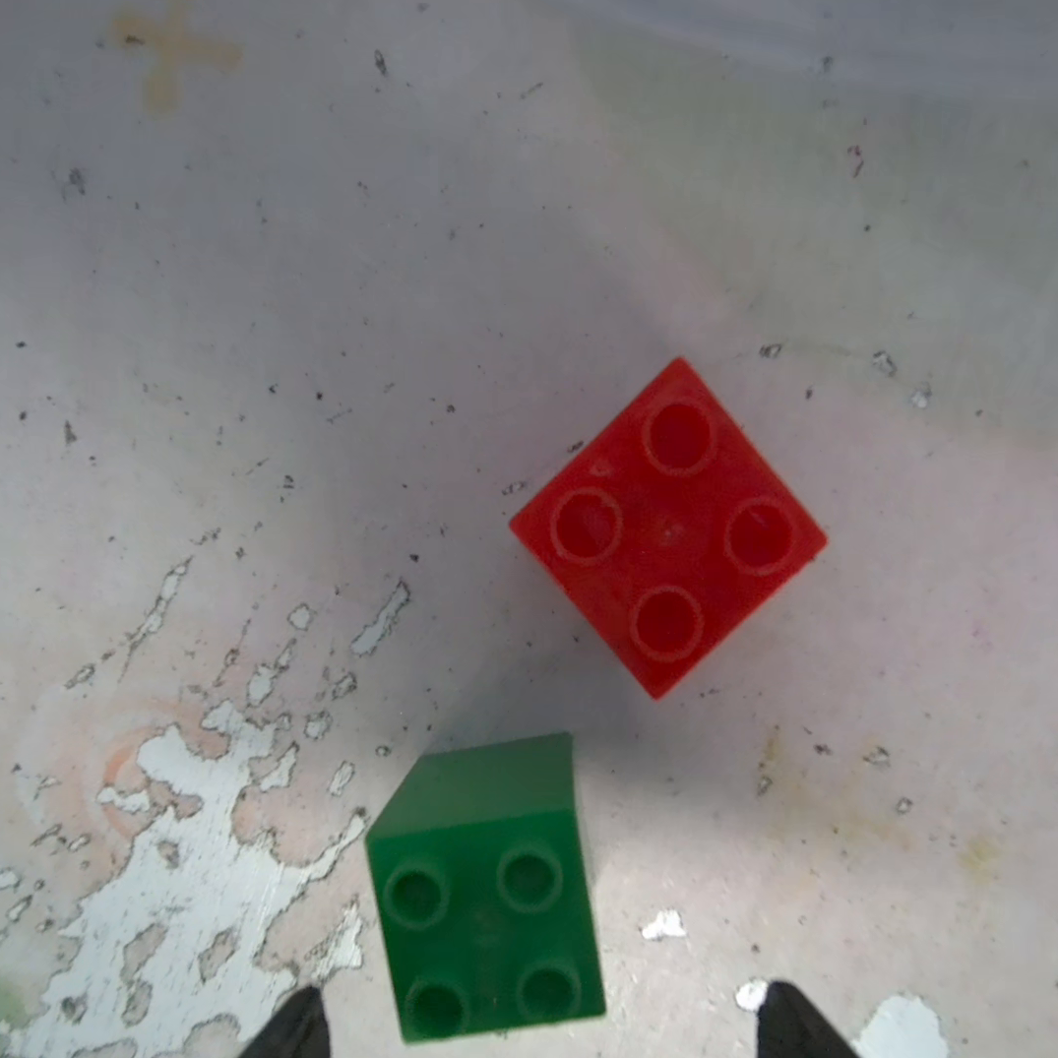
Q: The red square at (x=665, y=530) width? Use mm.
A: 31
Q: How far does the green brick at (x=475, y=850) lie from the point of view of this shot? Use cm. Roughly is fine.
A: 10
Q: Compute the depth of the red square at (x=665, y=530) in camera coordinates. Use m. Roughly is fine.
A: 0.09
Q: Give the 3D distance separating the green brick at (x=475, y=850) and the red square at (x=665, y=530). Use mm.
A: 51
